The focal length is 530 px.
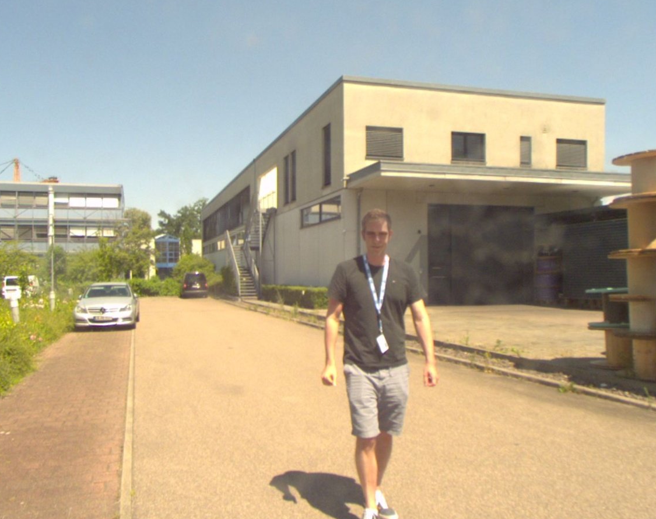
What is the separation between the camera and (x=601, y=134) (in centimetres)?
2551

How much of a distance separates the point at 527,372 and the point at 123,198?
4813cm

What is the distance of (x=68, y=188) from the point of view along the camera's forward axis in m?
46.9

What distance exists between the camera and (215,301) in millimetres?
32533

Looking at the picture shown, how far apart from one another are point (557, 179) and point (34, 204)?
43.6 m

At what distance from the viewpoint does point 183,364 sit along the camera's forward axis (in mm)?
9691

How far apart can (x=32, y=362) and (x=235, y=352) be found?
4.03m

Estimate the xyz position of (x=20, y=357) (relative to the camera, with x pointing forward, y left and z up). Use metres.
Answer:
(7.65, 4.79, -1.51)

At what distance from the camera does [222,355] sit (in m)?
10.8

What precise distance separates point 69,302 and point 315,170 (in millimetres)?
12013

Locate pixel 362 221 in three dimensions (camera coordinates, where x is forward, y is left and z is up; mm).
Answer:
(21444, -1217, 1473)

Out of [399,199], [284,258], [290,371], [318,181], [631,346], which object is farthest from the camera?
[284,258]

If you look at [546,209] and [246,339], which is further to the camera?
[546,209]

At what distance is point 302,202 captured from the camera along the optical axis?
86.3ft

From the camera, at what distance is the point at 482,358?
943 centimetres

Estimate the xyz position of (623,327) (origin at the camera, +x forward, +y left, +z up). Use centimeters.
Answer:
(772, -394, -93)

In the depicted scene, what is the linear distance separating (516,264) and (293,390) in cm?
1891

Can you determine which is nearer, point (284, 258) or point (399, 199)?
point (399, 199)

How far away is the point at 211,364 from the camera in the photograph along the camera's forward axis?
9730 millimetres

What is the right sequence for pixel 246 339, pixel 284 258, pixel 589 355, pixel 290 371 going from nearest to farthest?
pixel 290 371, pixel 589 355, pixel 246 339, pixel 284 258

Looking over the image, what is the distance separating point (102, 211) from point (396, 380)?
50322mm

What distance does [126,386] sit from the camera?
7.66 m
